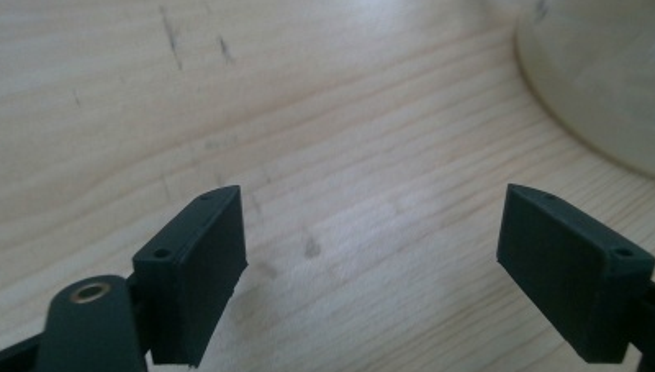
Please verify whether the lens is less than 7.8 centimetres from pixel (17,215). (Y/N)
N
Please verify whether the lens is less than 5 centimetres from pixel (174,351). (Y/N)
N
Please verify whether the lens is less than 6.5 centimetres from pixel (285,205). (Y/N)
N
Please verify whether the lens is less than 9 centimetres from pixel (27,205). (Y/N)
N
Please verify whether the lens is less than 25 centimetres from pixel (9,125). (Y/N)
Y
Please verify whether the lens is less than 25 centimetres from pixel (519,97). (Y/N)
Y
